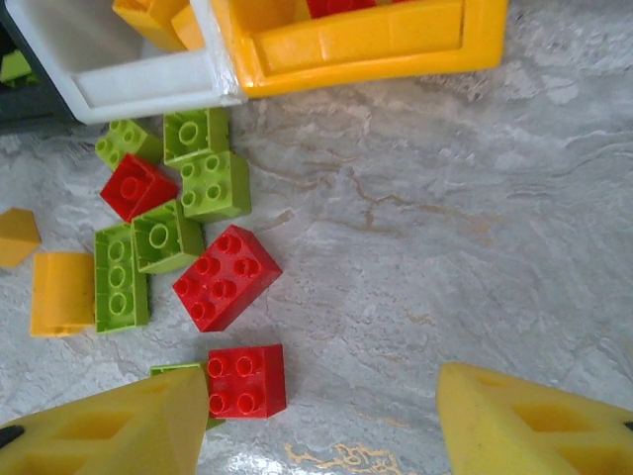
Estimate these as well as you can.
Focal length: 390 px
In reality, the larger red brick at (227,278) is 35 mm wide.
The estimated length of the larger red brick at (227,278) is 50 mm.
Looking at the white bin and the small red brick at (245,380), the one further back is the white bin.
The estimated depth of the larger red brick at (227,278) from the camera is 193 mm.
